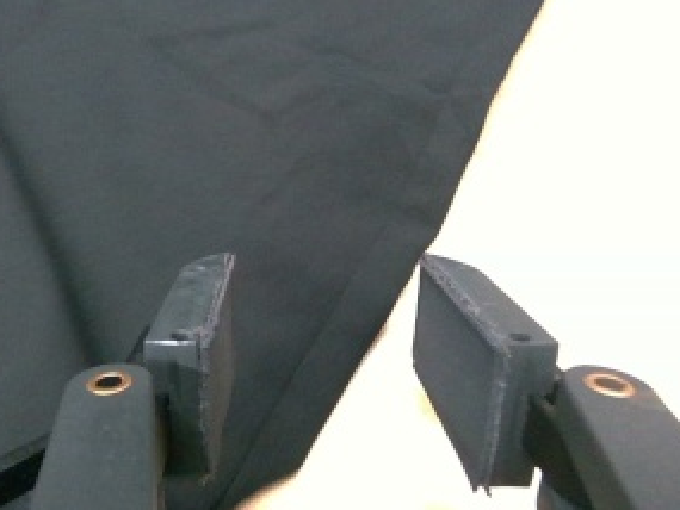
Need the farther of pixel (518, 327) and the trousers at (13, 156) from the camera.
The trousers at (13, 156)
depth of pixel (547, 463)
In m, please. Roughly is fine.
0.07m
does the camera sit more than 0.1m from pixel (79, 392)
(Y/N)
N
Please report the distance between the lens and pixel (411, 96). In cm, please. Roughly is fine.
19cm
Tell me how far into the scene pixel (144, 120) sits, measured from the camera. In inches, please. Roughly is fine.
7in
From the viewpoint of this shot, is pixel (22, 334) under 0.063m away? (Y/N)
N
